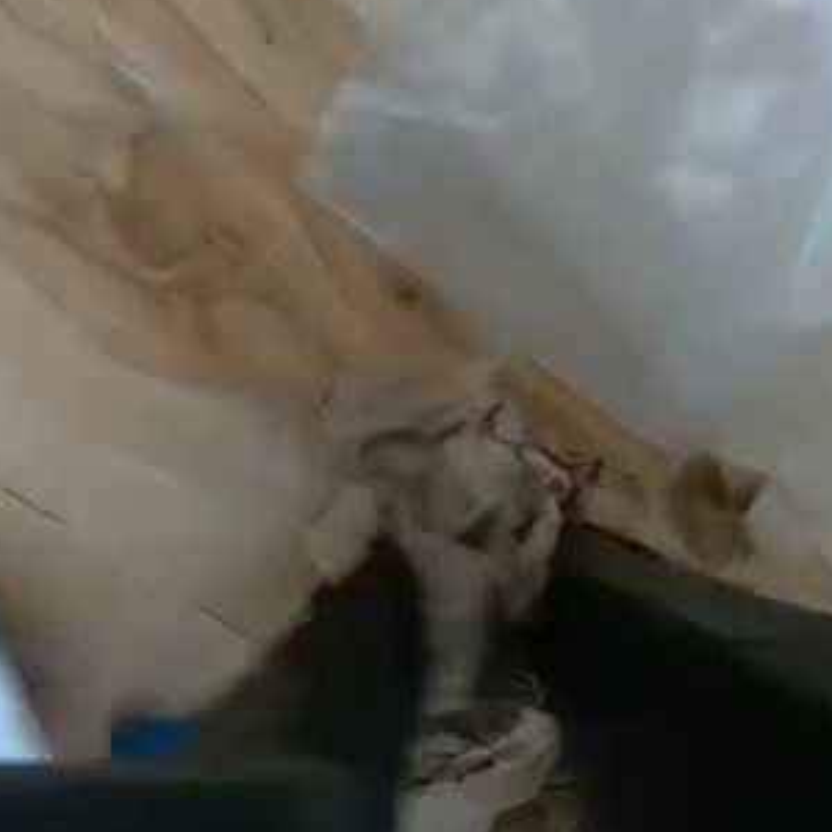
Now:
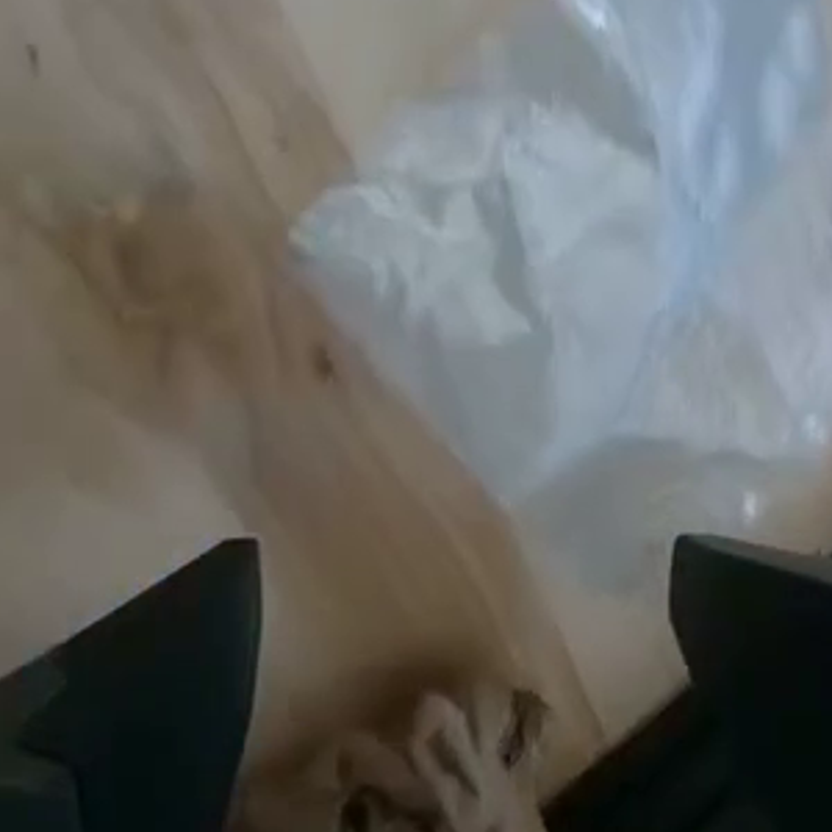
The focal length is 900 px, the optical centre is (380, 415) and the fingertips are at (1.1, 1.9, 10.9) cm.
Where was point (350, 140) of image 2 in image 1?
[355, 5]
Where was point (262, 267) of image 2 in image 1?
[289, 199]
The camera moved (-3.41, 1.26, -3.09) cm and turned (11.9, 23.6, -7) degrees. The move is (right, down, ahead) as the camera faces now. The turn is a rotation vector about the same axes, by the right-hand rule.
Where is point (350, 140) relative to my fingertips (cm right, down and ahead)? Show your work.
Same point in image 1: (355, 5)
Lens distortion: small
Corrected for the turn = (355, 5) rotated by (-11.9, -23.6, 7) degrees = (16, 167)
Disparity in x = 16 − 350 = -334 px
Pixels from centre = 16 − 380 = -364 px
Depth = (focal length × move right − pixels from centre × move ahead) ÷ disparity = (900 × (-3.41) − (-364) × (-3.09)) ÷ (-334) = (-3069 − 1124.76) ÷ (-334) = -4193.76 ÷ (-334) = 12.6 cm
Right of the camera = (x − centre x) × depth ÷ focal length = (350 − 380) × 12.6 ÷ 900 = -0.4 cm
Down from the camera = (y − centre y) × depth ÷ focal length = (140 − 415) × 12.6 ÷ 900 = -3.9 cm
Offset = (right, down, depth) − fingertips = (-0.4, -3.9, 12.6) − (1.1, 1.9, 10.9) = (-1.5, -5.8, 1.7) cm
Between the fingers? no
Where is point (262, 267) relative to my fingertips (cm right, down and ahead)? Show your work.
Same point in image 1: (289, 199)
Lens distortion: small
Corrected for the turn = (289, 199) rotated by (-11.9, -23.6, 7) degrees = (-97, 342)
Disparity in x = -97 − 262 = -359 px
Pixels from centre = -97 − 380 = -477 px
Depth = (focal length × move right − pixels from centre × move ahead) ÷ disparity = (900 × (-3.41) − (-477) × (-3.09)) ÷ (-359) = (-3069 − 1473.93) ÷ (-359) = -4542.93 ÷ (-359) = 12.7 cm
Right of the camera = (x − centre x) × depth ÷ focal length = (262 − 380) × 12.7 ÷ 900 = -1.7 cm
Down from the camera = (y − centre y) × depth ÷ focal length = (267 − 415) × 12.7 ÷ 900 = -2.1 cm
Offset = (right, down, depth) − fingertips = (-1.7, -2.1, 12.7) − (1.1, 1.9, 10.9) = (-2.8, -4.0, 1.8) cm
Between the fingers? no
